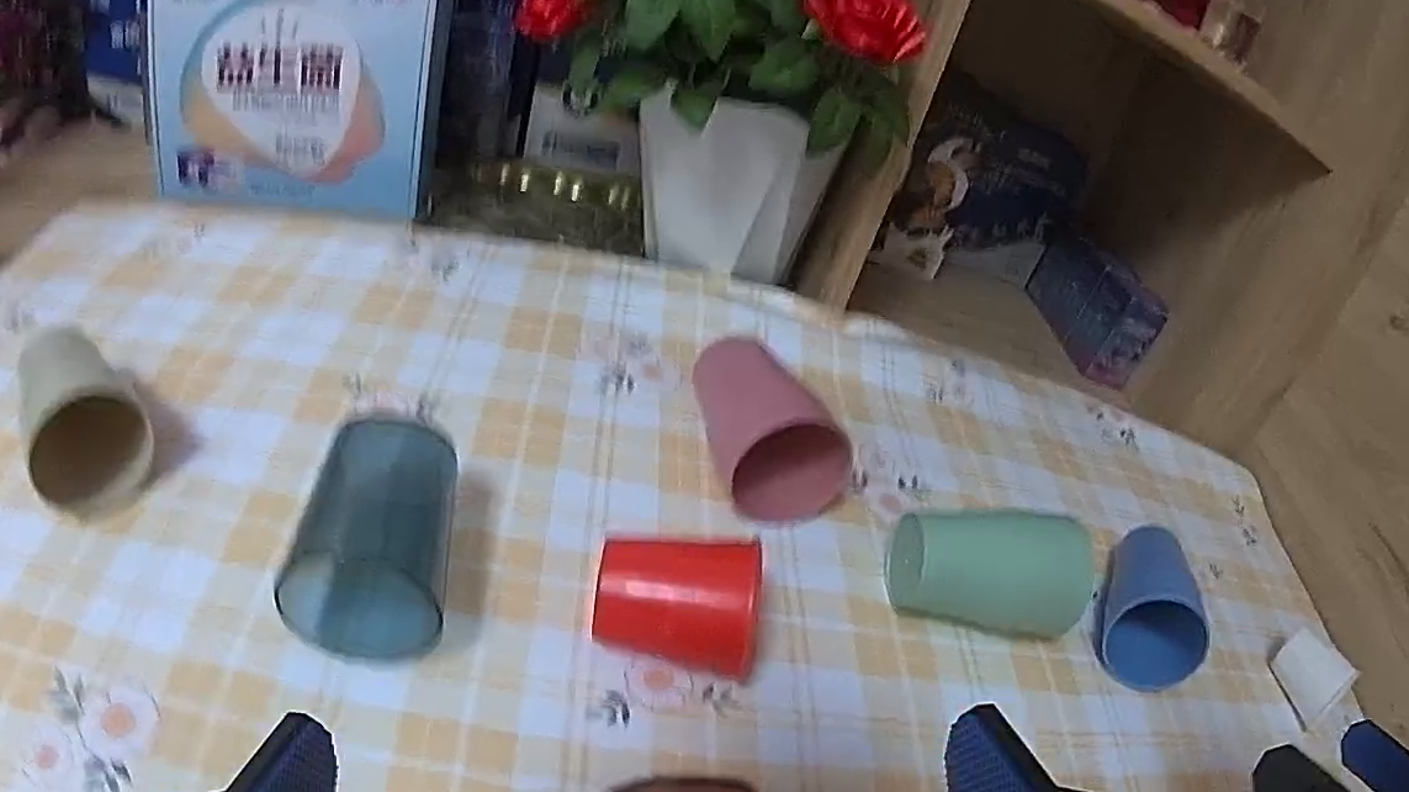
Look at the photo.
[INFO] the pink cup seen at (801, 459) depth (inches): 17
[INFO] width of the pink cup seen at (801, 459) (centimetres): 6
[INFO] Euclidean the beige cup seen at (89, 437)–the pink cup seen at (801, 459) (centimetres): 40
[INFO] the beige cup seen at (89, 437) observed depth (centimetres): 32
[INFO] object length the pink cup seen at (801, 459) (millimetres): 113
